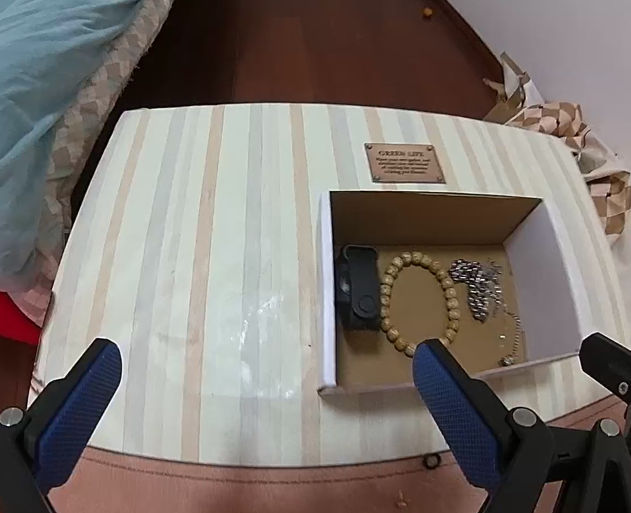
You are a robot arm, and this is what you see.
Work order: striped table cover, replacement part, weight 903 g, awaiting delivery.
How far away from the viewer does pixel [377, 500] sit?
20.2cm
What distance separates the open cardboard box near [546, 243] from the camera?
23.1cm
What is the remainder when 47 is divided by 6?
Five
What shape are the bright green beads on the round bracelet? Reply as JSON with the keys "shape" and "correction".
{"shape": "round", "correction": "The beads are tan, not bright green."}
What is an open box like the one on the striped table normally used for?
It is used for holding and storing small items.
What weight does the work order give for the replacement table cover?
The work order gives a weight of 903 g.
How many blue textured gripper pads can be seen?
Two blue pads
How distant is pixel [145, 78] from pixel [377, 500]?
133.3cm
